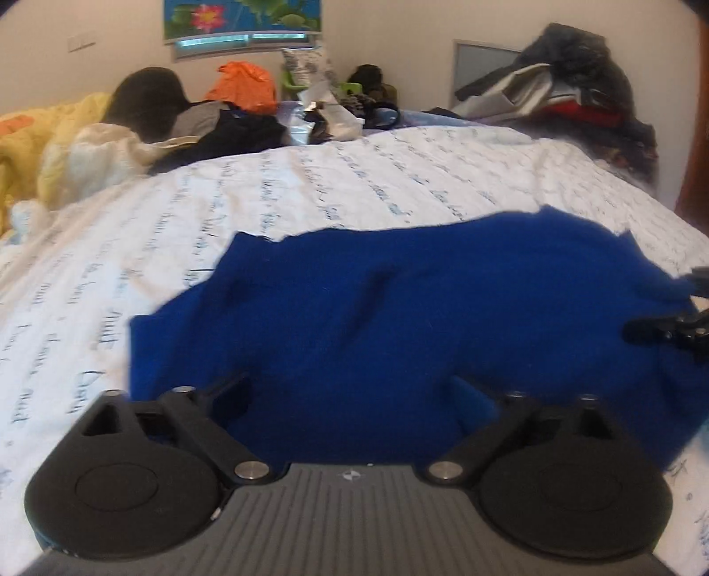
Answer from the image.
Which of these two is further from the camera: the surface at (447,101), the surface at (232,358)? The surface at (447,101).
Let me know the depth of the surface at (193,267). 26.5 cm.
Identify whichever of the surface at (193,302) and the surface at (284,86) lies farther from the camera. The surface at (284,86).
